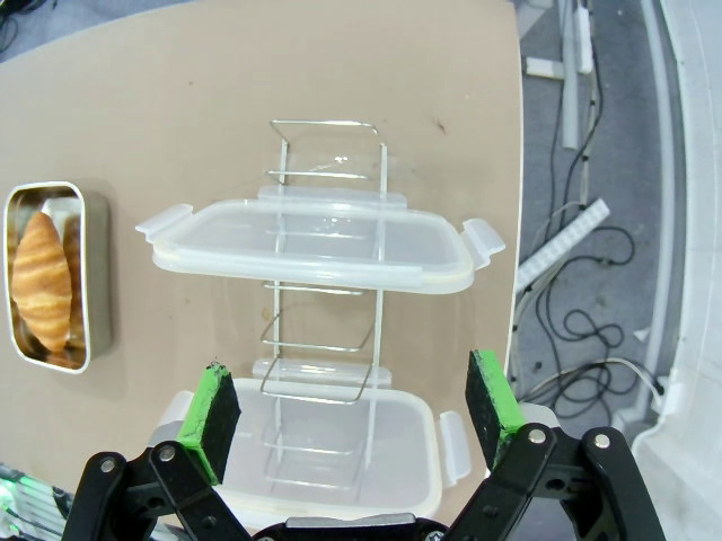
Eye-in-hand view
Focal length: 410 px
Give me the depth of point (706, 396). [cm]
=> 106.6
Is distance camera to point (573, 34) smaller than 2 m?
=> Yes
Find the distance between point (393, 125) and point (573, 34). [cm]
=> 142.1
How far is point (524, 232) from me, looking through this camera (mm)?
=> 1373
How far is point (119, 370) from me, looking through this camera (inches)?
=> 14.8
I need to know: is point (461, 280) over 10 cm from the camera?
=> Yes
